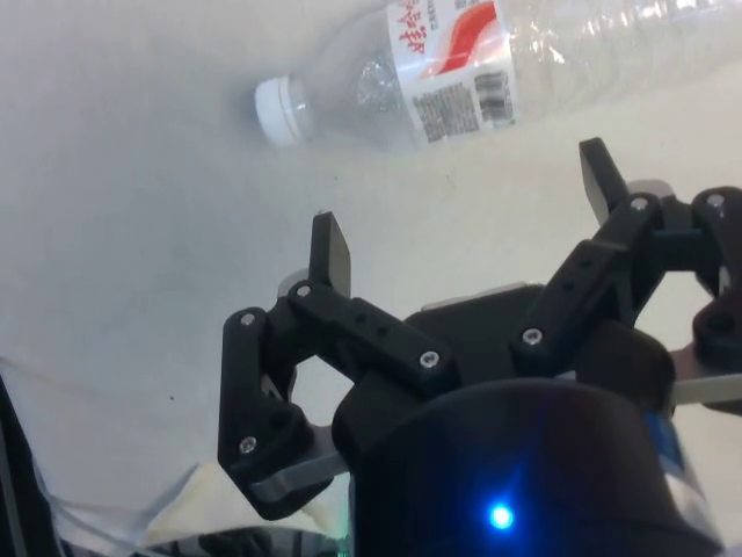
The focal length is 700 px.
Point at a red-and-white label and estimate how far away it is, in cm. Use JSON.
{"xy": [449, 43], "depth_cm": 30.0}
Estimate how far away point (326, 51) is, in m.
0.34
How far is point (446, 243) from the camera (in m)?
0.44
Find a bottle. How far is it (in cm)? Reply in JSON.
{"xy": [423, 72], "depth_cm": 30.3}
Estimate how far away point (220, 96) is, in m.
0.37
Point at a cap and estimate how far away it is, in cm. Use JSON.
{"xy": [276, 116], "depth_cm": 33.6}
